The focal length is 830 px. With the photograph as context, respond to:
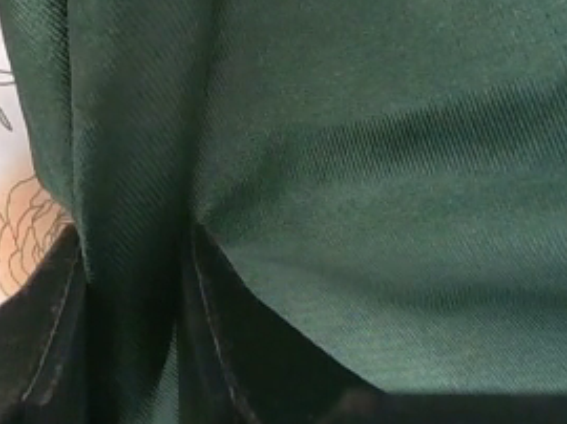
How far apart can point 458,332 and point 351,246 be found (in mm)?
27

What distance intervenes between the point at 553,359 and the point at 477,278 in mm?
22

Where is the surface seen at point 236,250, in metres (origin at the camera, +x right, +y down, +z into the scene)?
(-0.009, 0.007, 0.153)

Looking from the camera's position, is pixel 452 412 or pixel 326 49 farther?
pixel 326 49

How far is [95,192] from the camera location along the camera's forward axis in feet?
0.39

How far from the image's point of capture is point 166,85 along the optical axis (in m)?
0.11

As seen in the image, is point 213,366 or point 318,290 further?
point 318,290

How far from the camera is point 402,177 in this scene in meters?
0.15

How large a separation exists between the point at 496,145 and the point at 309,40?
0.04m

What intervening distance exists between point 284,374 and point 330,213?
68mm

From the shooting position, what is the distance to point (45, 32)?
0.373 feet

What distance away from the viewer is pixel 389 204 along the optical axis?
149 millimetres

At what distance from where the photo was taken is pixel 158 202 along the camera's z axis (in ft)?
0.40

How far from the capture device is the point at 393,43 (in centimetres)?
13.7

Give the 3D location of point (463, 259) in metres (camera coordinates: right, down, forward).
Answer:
(0.031, 0.008, 0.155)

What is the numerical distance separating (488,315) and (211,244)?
0.190ft

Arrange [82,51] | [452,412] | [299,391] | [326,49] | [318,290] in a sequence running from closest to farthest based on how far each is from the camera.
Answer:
[452,412]
[299,391]
[82,51]
[326,49]
[318,290]

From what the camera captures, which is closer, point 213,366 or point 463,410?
point 463,410

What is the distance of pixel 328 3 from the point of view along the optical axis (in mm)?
133

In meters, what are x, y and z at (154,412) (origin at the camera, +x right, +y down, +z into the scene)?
(-0.024, 0.037, 0.156)

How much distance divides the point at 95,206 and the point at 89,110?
15mm

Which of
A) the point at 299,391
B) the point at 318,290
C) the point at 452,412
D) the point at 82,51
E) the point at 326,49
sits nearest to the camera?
the point at 452,412

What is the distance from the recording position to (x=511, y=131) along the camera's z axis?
0.476 ft
